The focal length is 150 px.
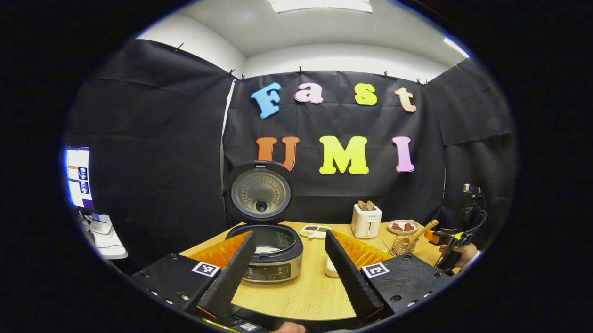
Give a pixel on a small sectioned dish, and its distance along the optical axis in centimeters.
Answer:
[315, 231], 71.1 centimeters

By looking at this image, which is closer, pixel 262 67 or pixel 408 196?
pixel 408 196

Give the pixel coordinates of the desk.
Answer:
[307, 293]

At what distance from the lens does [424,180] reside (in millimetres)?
757

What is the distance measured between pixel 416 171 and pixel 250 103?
4.516 feet

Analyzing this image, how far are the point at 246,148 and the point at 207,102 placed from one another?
513 mm

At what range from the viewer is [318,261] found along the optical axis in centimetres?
43.5

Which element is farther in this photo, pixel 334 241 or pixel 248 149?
pixel 248 149

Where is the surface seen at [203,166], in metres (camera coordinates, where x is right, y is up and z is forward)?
(-0.648, 0.000, 0.904)

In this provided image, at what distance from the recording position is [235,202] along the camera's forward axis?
449 mm

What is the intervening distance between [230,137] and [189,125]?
1.134 ft

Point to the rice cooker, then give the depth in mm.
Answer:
(269, 256), 289 mm

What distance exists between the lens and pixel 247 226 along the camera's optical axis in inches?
17.06

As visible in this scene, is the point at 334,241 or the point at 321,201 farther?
the point at 321,201

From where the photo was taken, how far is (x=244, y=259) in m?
0.10

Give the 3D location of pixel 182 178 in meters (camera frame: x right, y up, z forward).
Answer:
(-0.730, -0.085, 0.765)

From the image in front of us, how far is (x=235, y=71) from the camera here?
1.06 metres

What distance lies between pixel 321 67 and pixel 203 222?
5.598 ft

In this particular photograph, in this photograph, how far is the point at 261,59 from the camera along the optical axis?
1.19 metres

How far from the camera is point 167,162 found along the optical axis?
0.67 m

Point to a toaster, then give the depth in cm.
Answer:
(366, 220), 57.6 cm
